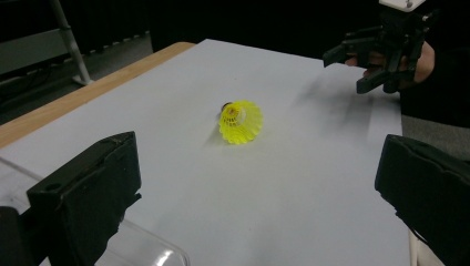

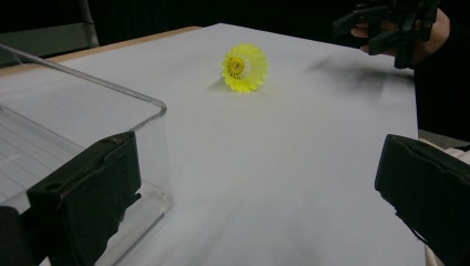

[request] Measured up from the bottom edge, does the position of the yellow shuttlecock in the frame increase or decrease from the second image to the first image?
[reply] decrease
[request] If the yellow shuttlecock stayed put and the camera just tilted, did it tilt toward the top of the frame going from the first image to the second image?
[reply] no
